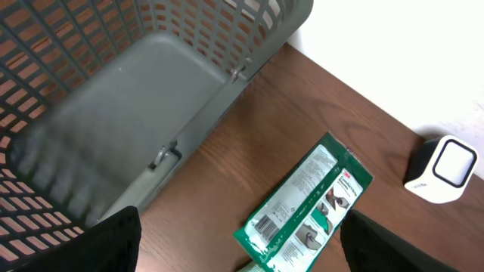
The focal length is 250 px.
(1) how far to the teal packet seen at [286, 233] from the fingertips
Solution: About 36.6 cm.
